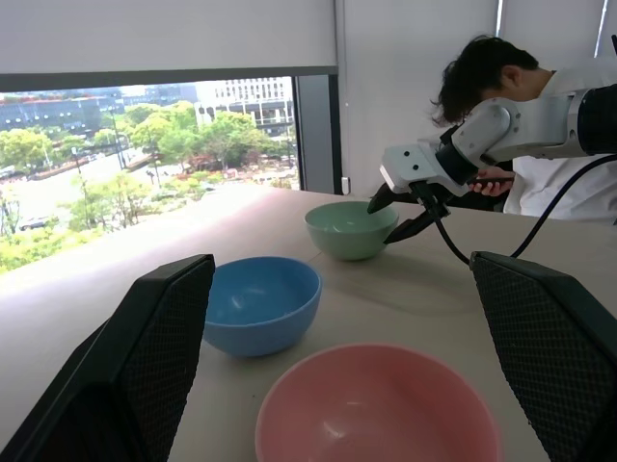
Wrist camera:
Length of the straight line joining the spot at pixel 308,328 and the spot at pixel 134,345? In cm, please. 32.5 cm
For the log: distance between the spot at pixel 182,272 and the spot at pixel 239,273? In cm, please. 36.7 cm
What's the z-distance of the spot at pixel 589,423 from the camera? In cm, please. 6.1 cm
